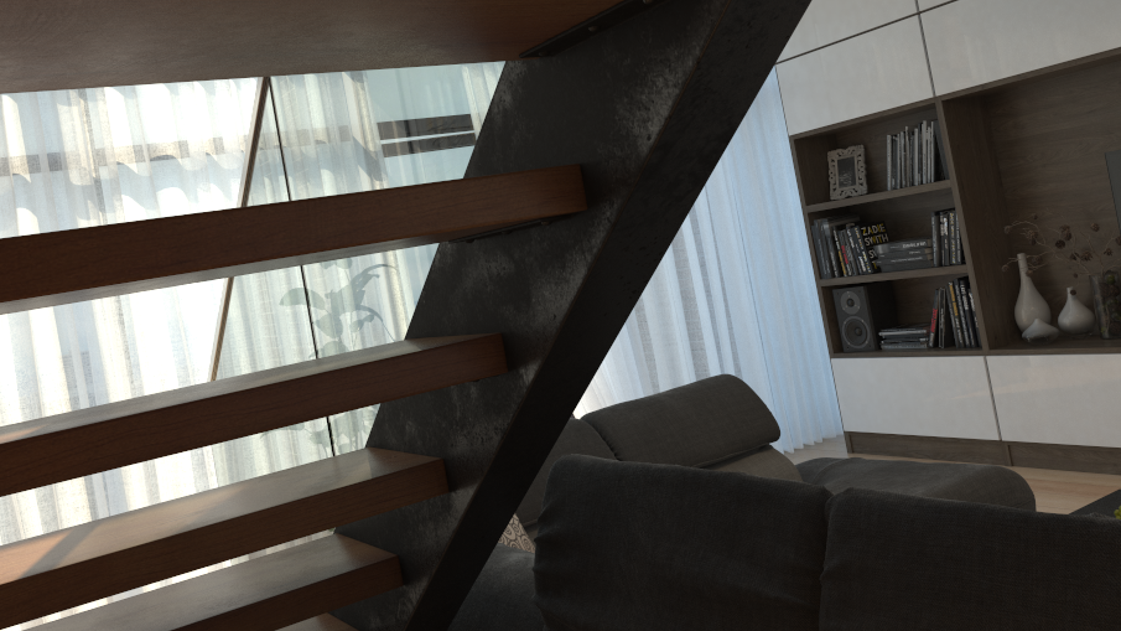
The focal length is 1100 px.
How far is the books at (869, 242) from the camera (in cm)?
555.7
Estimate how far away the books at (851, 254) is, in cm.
563.0
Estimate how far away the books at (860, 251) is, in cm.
561.2
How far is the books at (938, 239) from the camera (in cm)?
516.5
